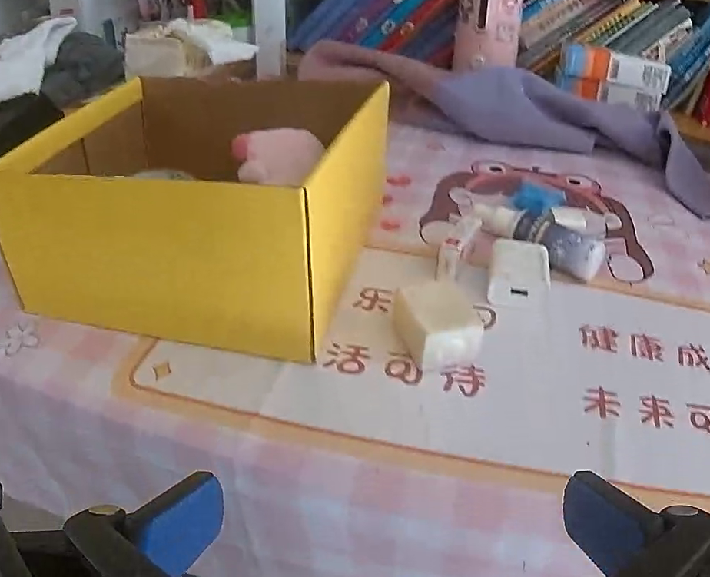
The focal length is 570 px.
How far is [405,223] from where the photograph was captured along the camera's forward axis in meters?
0.501

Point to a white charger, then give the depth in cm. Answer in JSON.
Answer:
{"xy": [518, 275], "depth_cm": 39.3}

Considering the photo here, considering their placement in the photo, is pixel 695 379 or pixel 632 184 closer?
pixel 695 379

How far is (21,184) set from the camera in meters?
0.321

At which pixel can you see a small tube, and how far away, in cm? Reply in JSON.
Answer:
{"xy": [563, 240], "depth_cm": 42.9}

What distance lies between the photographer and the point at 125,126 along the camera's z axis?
489 mm

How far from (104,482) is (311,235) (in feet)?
0.751

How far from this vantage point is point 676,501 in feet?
0.871

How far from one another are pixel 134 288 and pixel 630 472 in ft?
1.053

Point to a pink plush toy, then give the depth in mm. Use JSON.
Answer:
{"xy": [278, 152], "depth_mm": 445}

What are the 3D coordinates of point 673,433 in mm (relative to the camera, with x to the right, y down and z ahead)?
(195, 86, 305)

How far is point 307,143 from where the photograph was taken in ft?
1.493

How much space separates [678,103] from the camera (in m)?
0.715

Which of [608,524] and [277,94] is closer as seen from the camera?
[608,524]

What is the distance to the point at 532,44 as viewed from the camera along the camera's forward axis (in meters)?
0.754

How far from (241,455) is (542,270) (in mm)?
245

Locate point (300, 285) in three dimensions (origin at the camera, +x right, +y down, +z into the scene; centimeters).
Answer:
(-3.0, -0.2, 31.8)

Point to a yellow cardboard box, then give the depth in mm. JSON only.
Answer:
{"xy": [164, 261], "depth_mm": 329}

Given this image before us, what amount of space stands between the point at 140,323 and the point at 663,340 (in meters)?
0.371

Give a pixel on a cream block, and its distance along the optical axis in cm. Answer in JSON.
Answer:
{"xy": [436, 323], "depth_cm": 34.2}

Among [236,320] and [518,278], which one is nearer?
[236,320]

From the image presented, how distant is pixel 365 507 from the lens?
0.279 meters
